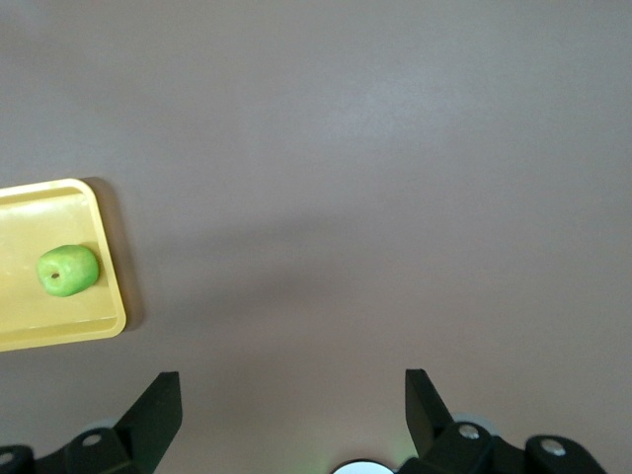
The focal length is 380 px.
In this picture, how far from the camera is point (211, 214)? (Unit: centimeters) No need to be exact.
Approximately 61 cm.
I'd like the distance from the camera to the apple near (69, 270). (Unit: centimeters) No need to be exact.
Approximately 56 cm.
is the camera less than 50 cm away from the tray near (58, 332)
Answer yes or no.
No.
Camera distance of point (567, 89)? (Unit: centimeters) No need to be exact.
Approximately 55 cm.
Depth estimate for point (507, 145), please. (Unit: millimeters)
Approximately 569 mm.
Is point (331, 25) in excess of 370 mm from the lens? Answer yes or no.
Yes.
